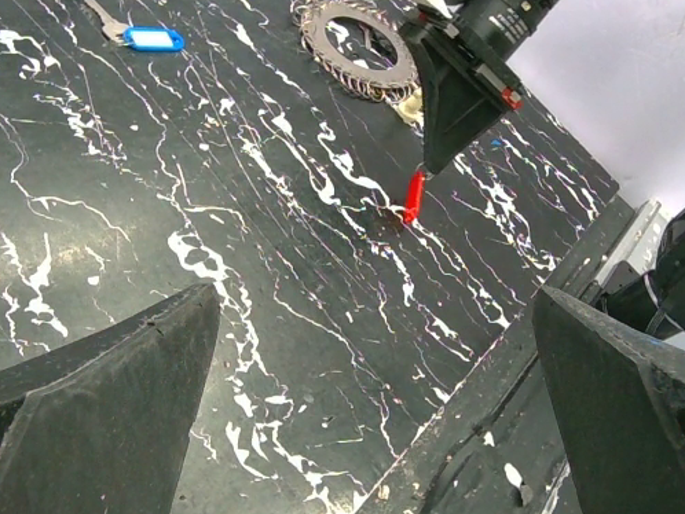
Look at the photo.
Q: Sweeping a ruler's edge top-to-bottom across the picture, which object does it meet first, the red key located at column 414, row 195 or the blue key located at column 151, row 36? Return JSON.
A: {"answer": "the blue key"}
Q: If this photo were turned upside down, would the blue key located at column 151, row 36 show up to the right or left of the red key located at column 414, row 195? Return JSON.
A: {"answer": "right"}
Q: Asked which side of the red key located at column 414, row 195 the blue key located at column 151, row 36 is on, which answer would be the truth, left or right? Return JSON.
A: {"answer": "left"}
